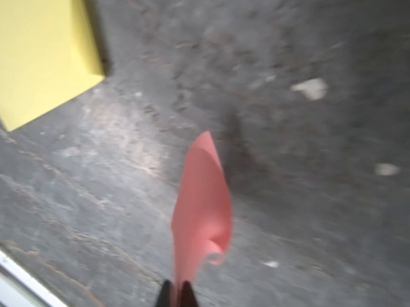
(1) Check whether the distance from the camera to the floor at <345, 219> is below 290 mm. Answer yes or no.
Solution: Yes.
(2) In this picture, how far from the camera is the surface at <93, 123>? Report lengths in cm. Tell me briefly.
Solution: The surface at <93, 123> lies at roughly 11.5 cm from the camera.
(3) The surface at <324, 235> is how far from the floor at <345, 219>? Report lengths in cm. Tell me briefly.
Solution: A string stretched from the floor at <345, 219> to the surface at <324, 235> would measure 1.3 cm.
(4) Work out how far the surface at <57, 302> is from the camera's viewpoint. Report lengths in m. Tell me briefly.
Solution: The camera sees the surface at <57, 302> at a depth of 0.154 m.
